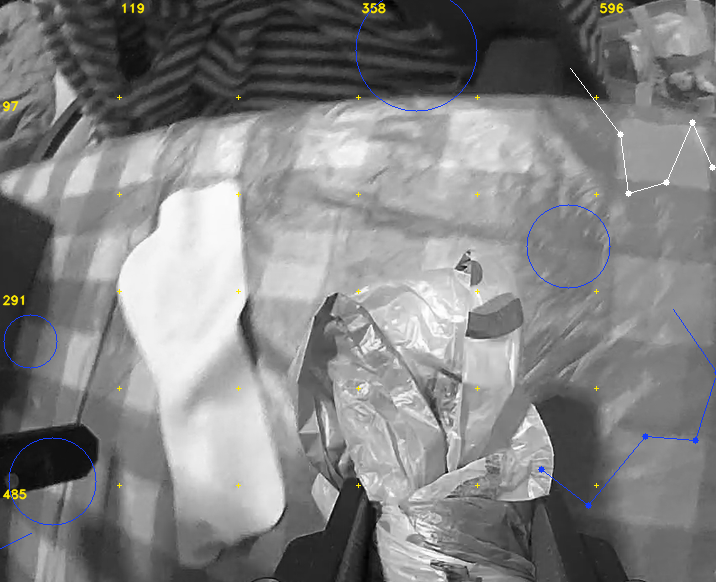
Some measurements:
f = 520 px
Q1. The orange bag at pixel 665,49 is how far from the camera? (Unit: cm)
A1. 57.4 cm.

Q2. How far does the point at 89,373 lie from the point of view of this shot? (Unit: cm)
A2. 25.2 cm.

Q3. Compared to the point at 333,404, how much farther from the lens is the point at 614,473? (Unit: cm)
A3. 2.2 cm.

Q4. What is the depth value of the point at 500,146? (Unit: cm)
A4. 19.7 cm.

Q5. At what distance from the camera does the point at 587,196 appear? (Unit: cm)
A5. 17.5 cm.

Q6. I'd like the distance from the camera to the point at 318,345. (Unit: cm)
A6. 12.4 cm.

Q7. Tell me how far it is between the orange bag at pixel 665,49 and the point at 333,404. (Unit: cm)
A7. 72.1 cm.

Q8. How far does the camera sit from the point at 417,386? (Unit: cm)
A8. 10.5 cm.

